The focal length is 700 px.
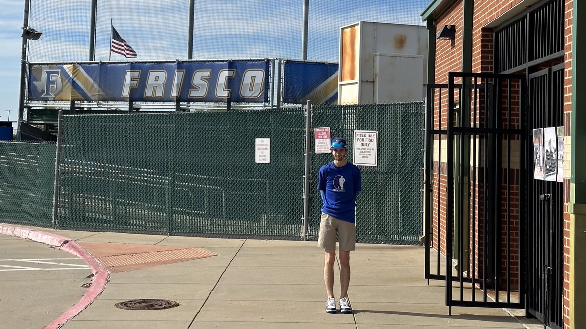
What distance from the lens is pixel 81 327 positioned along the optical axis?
6562 millimetres

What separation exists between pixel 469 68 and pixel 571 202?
3628 mm

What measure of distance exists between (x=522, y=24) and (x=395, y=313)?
11.2 feet

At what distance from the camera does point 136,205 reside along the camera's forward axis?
13.6 metres

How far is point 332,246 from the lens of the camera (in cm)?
723

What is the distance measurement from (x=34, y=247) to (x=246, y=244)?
386 cm

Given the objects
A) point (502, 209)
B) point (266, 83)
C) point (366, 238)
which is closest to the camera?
point (502, 209)

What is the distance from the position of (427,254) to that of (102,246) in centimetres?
598

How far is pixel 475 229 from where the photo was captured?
8727mm

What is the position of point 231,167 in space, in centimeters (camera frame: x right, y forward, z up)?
(-112, 1274, -5)

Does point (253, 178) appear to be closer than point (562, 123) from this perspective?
No

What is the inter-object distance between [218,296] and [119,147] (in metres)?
6.81

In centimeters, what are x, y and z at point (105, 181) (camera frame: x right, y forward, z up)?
(-371, 1391, -34)

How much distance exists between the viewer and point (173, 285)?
8531 millimetres

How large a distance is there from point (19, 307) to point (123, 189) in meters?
6.17

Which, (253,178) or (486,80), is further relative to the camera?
(253,178)

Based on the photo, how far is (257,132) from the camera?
1262 centimetres

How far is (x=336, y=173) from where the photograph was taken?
725 centimetres

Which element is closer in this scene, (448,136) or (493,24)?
(448,136)

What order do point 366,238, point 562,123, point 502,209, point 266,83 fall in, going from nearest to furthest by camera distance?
point 562,123 → point 502,209 → point 366,238 → point 266,83

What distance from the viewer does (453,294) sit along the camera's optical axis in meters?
8.00

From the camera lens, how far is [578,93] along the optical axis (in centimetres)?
558

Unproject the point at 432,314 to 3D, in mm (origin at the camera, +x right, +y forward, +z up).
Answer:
(1401, 7047, -1506)
